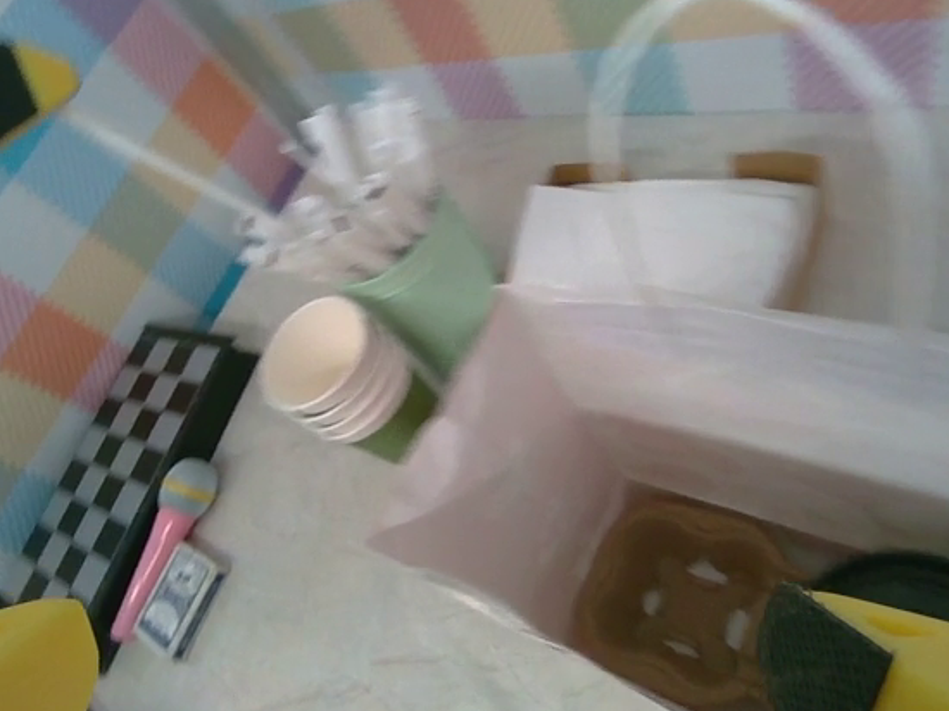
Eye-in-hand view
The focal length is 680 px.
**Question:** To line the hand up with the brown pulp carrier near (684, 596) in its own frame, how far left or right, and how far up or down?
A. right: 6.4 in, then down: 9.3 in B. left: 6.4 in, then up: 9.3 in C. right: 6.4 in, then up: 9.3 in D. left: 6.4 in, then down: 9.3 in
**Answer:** A.

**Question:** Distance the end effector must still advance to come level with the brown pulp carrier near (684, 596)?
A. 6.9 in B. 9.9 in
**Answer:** B.

